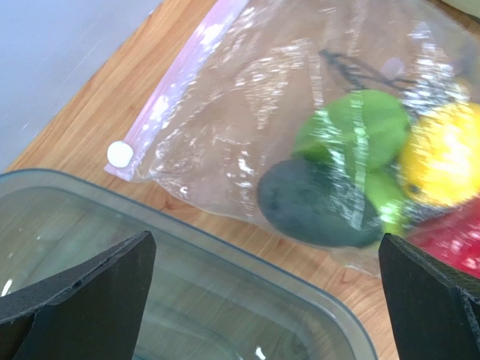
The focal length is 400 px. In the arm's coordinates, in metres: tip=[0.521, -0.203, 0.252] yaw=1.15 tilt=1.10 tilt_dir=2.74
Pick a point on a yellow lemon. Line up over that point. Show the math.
Yellow lemon: pixel (467, 164)
Spot straight below the gripper: (278, 265)
Error right in the image: about 0.124 m
Error up in the image: about 0.063 m
Image right, in the arm's axes = (cos(yaw), sin(yaw)) = (cos(1.15), sin(1.15)) = (0.408, 0.913)
Image up, in the arm's axes = (-sin(yaw), cos(yaw)) = (-0.913, 0.408)
Move = error right * image right + error up * image up = 0.124 * (0.408, 0.913) + 0.063 * (-0.913, 0.408) = (-0.007, 0.139) m
Goal = tip + move = (0.521, -0.203) + (-0.007, 0.139) = (0.514, -0.064) m
Distance to move = sqrt((-0.007)^2 + 0.139^2) = 0.139 m
Lined up to begin with (within 0.02 m)? 0.139 >= 0.02, so no
